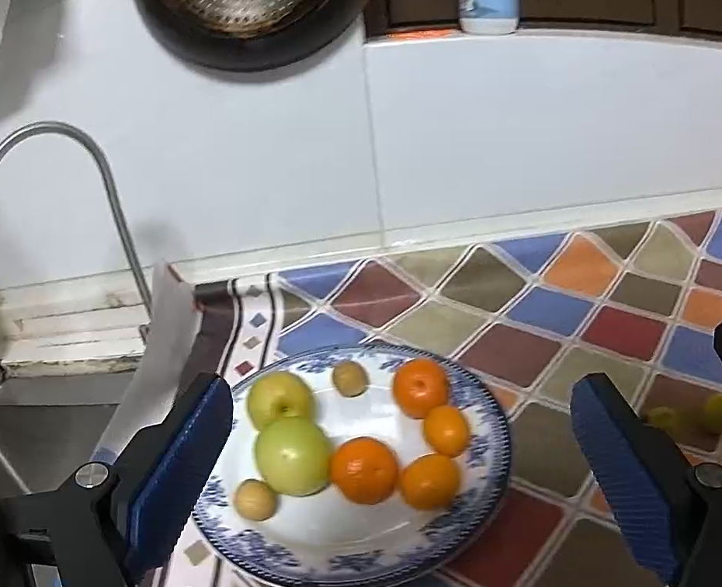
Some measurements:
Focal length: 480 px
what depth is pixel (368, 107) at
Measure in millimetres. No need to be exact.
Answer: 415 mm
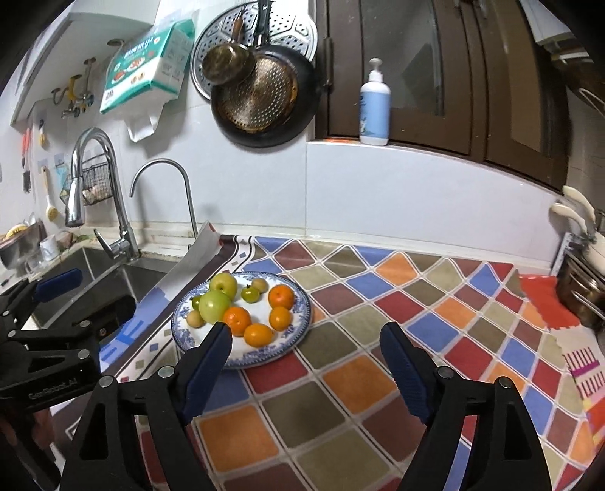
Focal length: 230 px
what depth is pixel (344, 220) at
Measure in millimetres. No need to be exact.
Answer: 476 mm
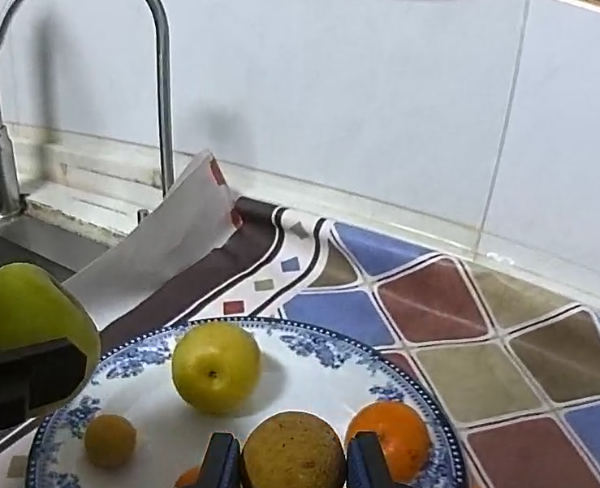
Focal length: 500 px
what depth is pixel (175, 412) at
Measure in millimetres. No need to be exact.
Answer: 254 mm
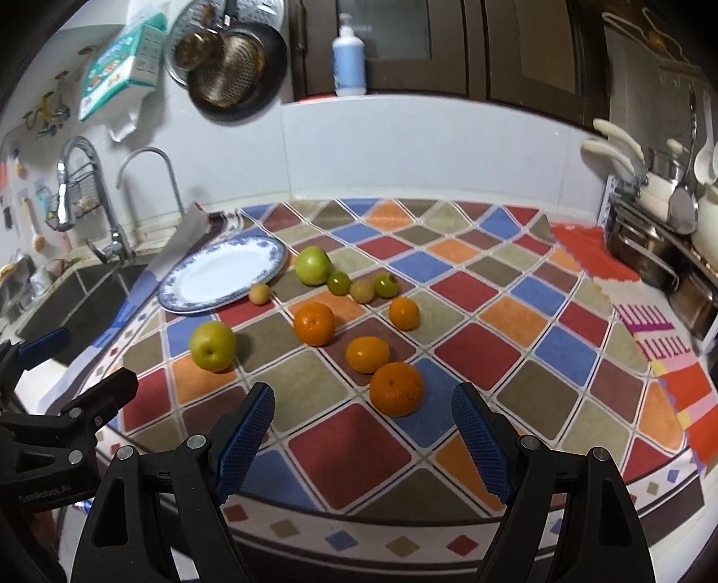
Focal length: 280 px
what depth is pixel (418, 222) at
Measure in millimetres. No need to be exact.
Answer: 496 mm
